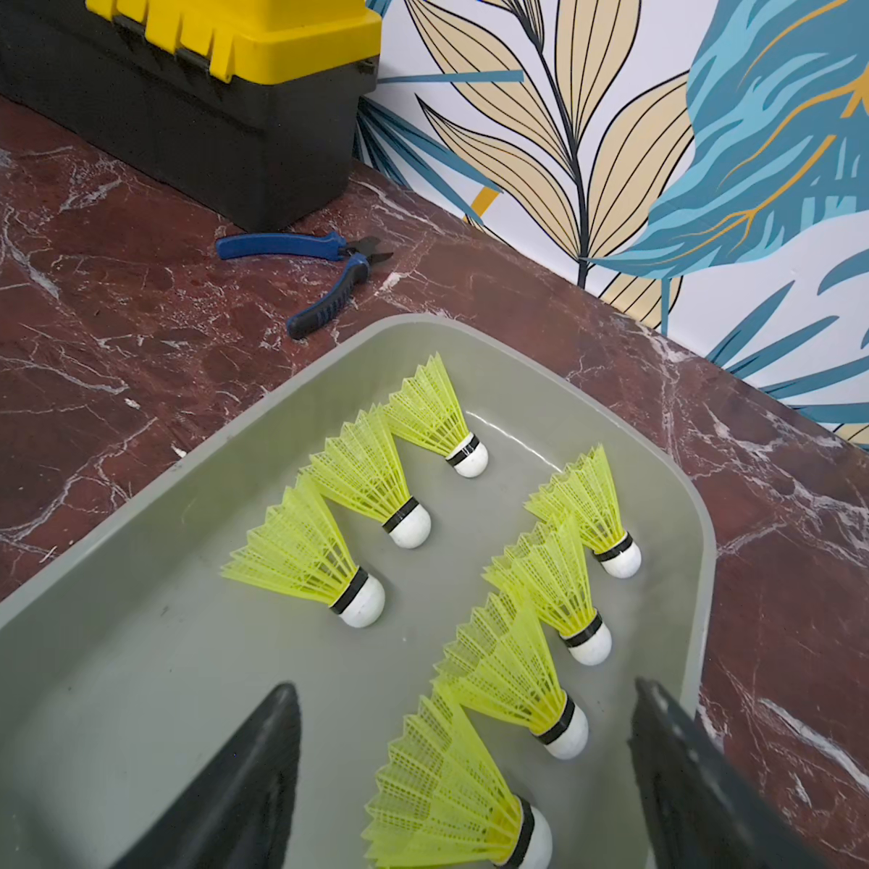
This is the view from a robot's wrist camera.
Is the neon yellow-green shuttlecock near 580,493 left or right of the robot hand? Right
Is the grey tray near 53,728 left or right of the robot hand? Left
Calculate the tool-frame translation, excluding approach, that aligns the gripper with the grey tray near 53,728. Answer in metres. 0.18 m left, 0.11 m down
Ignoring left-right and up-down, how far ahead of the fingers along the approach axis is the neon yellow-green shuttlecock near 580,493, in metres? 0.20 m
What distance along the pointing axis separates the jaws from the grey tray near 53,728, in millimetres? 68 mm
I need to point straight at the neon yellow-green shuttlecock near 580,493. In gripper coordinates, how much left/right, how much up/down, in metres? 0.07 m right, 0.08 m down
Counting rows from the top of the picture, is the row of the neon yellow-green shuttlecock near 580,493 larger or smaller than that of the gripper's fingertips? Smaller
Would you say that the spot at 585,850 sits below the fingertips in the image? Yes
